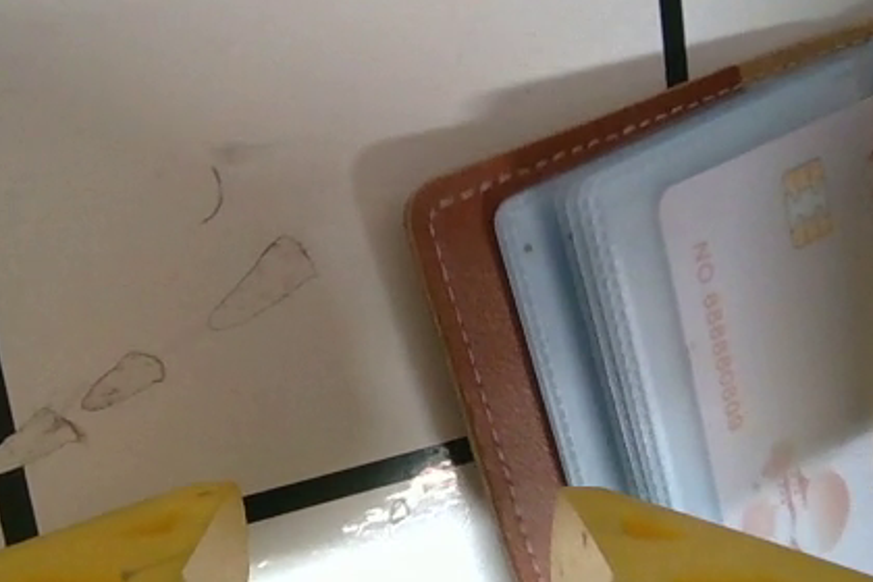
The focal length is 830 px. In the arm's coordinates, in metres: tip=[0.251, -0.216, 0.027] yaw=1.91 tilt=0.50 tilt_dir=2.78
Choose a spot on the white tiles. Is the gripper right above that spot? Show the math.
White tiles: pixel (246, 34)
Going straight down, the gripper lands at: (349, 462)
Offset right in the picture ≈ -0.014 m
Offset up in the picture ≈ 0.057 m
Picture right, in the arm's axes = (cos(yaw), sin(yaw)) = (cos(1.91), sin(1.91)) = (-0.333, 0.943)
Picture up, in the arm's axes = (-sin(yaw), cos(yaw)) = (-0.943, -0.333)
Move = offset right × picture right + offset up × picture up = -0.014 × (-0.333, 0.943) + 0.057 × (-0.943, -0.333) = (-0.049, -0.032) m
New position = tip + move = (0.251, -0.216) + (-0.049, -0.032) = (0.202, -0.248) m
Distance to move = √((-0.049)² + (-0.032)²) = 0.059 m
Lined up (within 0.02 m)? 0.059 ≥ 0.02, so no
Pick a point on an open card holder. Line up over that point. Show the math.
Open card holder: pixel (474, 325)
Going straight down, the gripper lands at: (349, 462)
Offset right in the picture ≈ 0.013 m
Offset up in the picture ≈ 0.020 m
Picture right, in the arm's axes = (cos(yaw), sin(yaw)) = (cos(1.91), sin(1.91)) = (-0.333, 0.943)
Picture up, in the arm's axes = (-sin(yaw), cos(yaw)) = (-0.943, -0.333)
Move = offset right × picture right + offset up × picture up = 0.013 × (-0.333, 0.943) + 0.020 × (-0.943, -0.333) = (-0.023, 0.006) m
New position = tip + move = (0.251, -0.216) + (-0.023, 0.006) = (0.228, -0.210) m
Distance to move = √((-0.023)² + 0.006²) = 0.024 m
Lined up before moving (within 0.02 m)? 0.024 ≥ 0.02, so no
